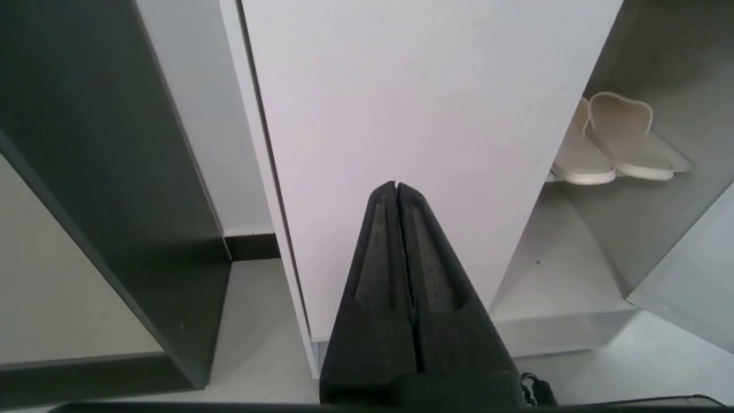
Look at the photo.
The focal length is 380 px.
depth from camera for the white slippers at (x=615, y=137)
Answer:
roughly 42.4 centimetres
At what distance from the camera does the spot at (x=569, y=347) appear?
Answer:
roughly 56.5 centimetres
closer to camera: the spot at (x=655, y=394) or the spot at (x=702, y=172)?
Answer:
the spot at (x=702, y=172)
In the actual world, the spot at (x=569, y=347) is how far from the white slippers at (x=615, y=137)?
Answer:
roughly 32.4 centimetres
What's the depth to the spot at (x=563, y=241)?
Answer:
roughly 57.4 centimetres
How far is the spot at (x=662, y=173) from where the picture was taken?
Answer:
roughly 37.8 centimetres
